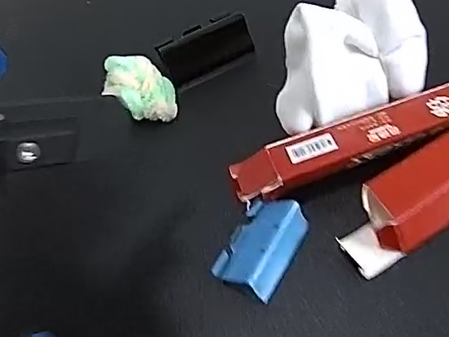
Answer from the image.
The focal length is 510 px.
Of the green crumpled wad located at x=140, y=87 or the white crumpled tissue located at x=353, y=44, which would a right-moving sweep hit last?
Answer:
the white crumpled tissue
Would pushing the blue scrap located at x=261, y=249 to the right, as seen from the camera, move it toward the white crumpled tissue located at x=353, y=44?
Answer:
yes
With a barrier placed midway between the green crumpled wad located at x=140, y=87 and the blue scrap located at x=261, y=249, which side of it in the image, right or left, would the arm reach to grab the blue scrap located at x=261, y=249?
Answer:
right
